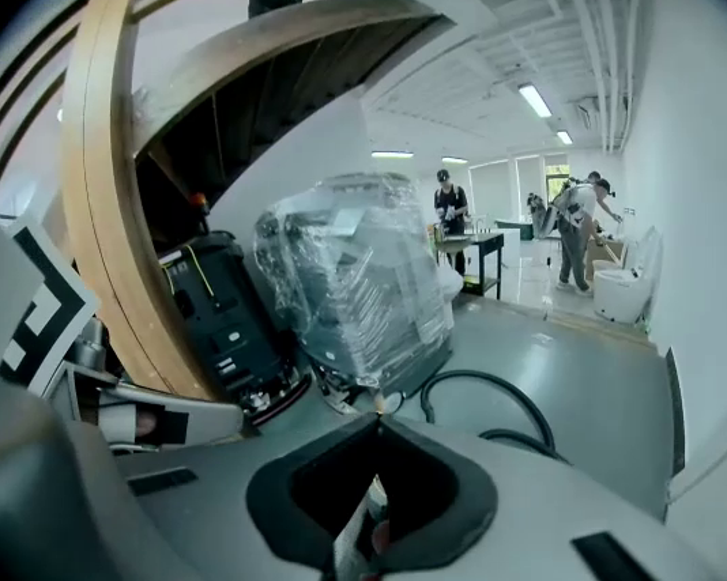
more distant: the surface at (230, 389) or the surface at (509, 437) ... the surface at (230, 389)
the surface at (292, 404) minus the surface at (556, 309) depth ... -49.6 centimetres
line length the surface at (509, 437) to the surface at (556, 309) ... 175.1 centimetres
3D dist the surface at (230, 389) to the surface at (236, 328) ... 34.5 centimetres
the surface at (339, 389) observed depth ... 98.3 centimetres
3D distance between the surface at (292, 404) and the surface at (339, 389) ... 37.3 centimetres
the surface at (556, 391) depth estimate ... 69.1 centimetres
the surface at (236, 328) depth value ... 94.1 centimetres
